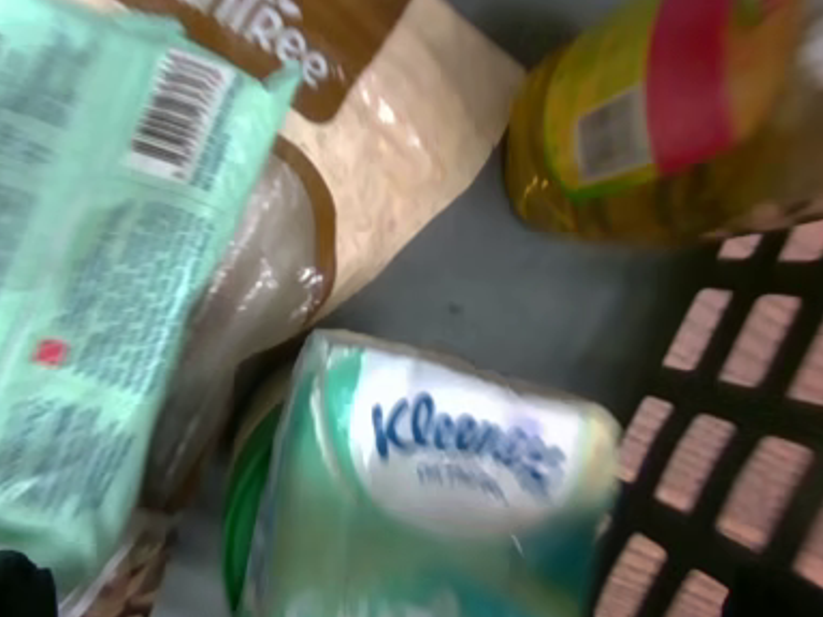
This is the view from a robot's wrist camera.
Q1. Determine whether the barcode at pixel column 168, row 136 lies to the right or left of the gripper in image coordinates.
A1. left

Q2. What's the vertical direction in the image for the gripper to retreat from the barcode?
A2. down

